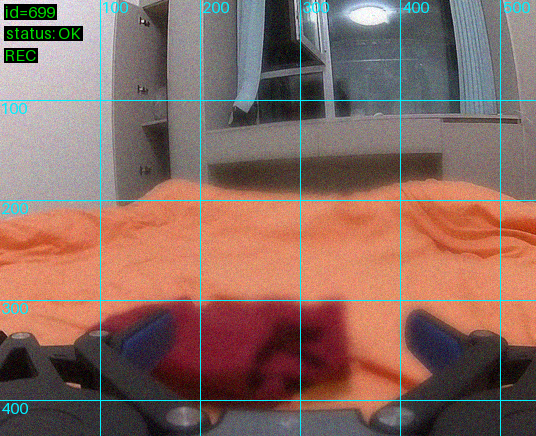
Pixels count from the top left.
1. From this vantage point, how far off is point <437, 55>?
Point <437, 55> sits about 239 cm away.
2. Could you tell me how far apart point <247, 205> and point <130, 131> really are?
Approximately 136 cm.
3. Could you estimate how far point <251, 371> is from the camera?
The camera is 28 cm from point <251, 371>.
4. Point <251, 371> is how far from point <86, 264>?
70 cm
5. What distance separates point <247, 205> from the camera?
135 cm from the camera.
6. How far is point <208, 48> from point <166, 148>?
That's roughly 82 cm.
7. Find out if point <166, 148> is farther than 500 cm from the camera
no
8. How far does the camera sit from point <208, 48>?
Close to 216 cm.
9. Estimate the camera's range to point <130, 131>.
226 cm or so.
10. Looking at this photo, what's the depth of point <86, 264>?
Its depth is about 82 cm.
